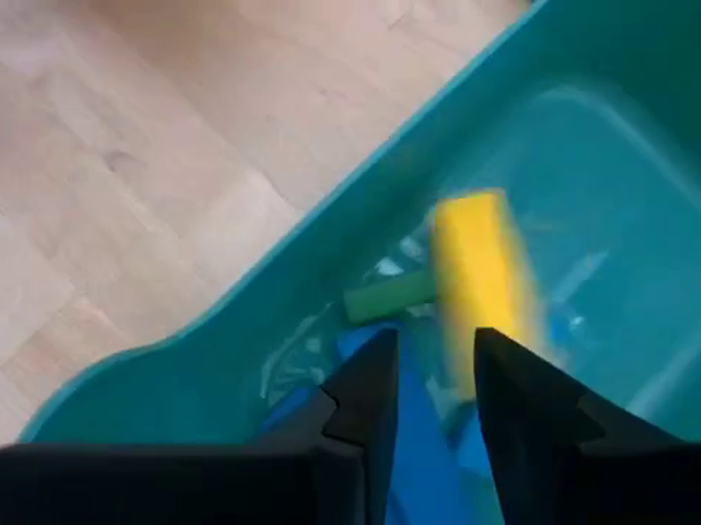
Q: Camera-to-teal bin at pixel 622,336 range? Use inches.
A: 8.4in
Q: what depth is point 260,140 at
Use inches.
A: 8.9in
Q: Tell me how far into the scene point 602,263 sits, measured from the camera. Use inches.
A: 8.6in
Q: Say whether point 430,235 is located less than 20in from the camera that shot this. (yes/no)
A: yes
